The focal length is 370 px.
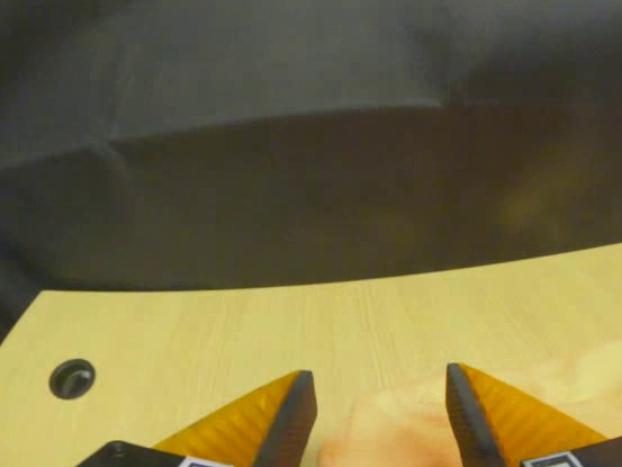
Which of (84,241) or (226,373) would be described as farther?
(84,241)

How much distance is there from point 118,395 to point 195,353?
79 millimetres

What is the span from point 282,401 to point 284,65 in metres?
0.279

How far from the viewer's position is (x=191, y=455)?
80 millimetres

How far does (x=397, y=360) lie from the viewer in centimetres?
24.2

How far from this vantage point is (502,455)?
0.227ft

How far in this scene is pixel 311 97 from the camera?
285 mm

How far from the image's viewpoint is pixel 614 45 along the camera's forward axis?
0.228 meters

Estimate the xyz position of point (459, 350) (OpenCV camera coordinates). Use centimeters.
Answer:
(10.8, 10.2, 24.0)

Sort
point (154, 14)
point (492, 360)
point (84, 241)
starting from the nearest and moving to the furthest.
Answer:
point (492, 360) → point (154, 14) → point (84, 241)

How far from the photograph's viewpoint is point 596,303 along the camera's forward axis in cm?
24.9

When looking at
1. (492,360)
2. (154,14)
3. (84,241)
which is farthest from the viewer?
(84,241)

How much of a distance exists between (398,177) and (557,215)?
7.42 inches

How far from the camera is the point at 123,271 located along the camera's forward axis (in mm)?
367

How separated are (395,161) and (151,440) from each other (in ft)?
1.047

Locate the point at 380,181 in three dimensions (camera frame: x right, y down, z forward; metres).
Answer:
(0.061, -0.053, 0.313)

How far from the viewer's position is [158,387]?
23.5 cm

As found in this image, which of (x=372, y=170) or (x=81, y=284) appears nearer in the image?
(x=372, y=170)

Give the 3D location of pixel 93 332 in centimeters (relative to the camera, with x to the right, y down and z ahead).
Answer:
(-21.6, 10.8, 29.3)

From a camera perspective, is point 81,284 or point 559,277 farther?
point 81,284

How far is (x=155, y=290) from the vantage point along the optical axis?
376 mm

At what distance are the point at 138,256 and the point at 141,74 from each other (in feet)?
0.679

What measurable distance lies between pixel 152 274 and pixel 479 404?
1.155ft
